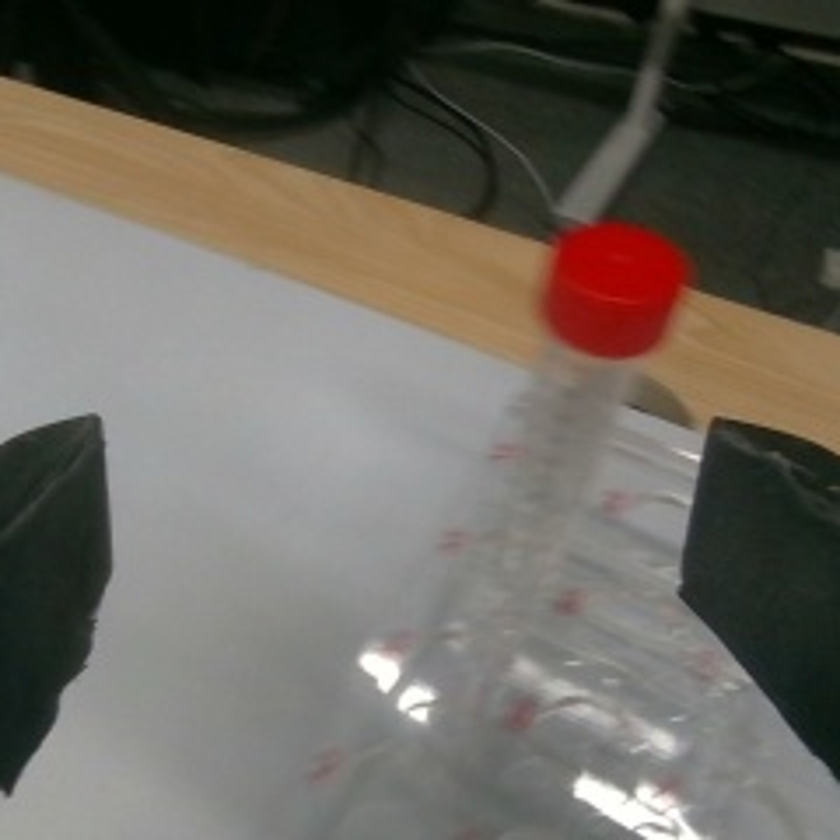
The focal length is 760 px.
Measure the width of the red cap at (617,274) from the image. Probably around 1.8 cm.
